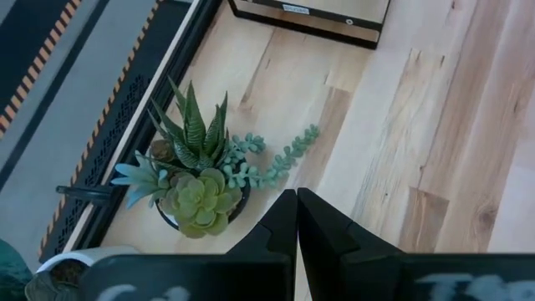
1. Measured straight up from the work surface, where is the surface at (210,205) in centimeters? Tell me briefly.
Measured up from the work surface, the surface at (210,205) is at 7 cm.
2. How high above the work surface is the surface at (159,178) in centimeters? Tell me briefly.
Measured up from the work surface, the surface at (159,178) is at 9 cm.
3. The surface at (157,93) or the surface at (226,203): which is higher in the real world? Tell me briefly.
The one that's higher is the surface at (226,203).
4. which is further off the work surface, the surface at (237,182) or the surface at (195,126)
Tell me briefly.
Of the surface at (237,182) and the surface at (195,126), the surface at (195,126) is higher.
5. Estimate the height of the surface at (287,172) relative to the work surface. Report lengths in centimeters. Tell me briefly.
Relative to the work surface, the height of the surface at (287,172) is 0 cm.
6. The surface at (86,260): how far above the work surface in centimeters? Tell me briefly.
Measured up from the work surface, the surface at (86,260) is at 7 cm.
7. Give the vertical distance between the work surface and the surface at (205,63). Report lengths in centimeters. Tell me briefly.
Measured up from the work surface, the surface at (205,63) is at 0 cm.
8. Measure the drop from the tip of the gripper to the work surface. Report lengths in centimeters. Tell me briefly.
The fingertips are 20 cm off the work surface.
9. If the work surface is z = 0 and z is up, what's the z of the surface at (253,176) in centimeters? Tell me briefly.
The surface at (253,176) is 6 cm above the work surface.
